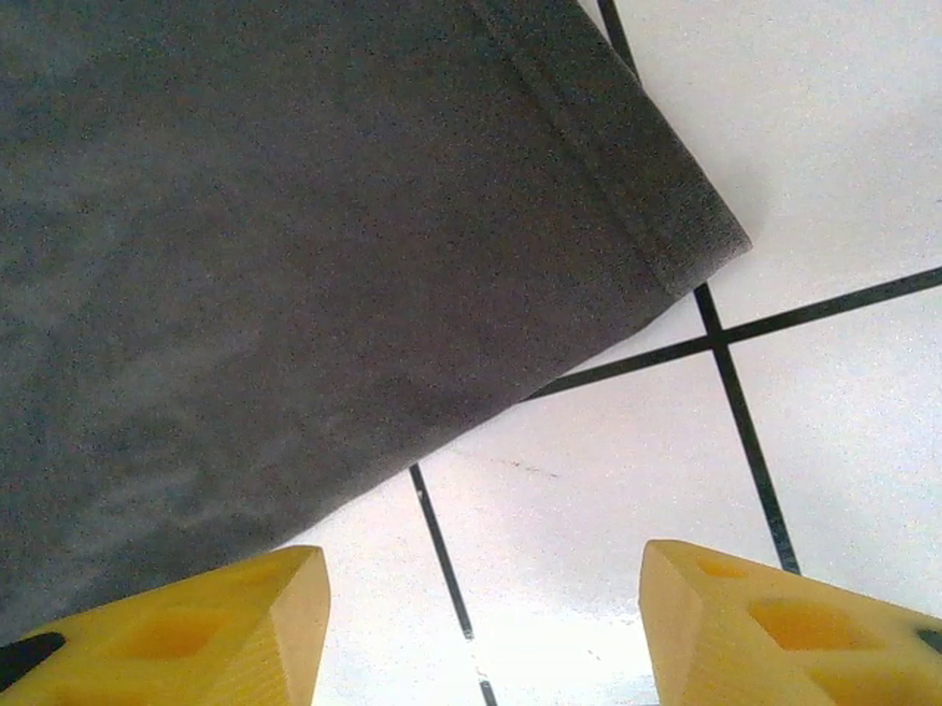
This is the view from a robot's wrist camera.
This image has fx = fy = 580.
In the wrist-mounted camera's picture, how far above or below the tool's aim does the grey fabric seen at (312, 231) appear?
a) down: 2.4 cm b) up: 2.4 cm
b
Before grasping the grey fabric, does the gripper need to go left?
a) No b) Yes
b
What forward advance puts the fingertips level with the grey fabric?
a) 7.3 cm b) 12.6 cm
b
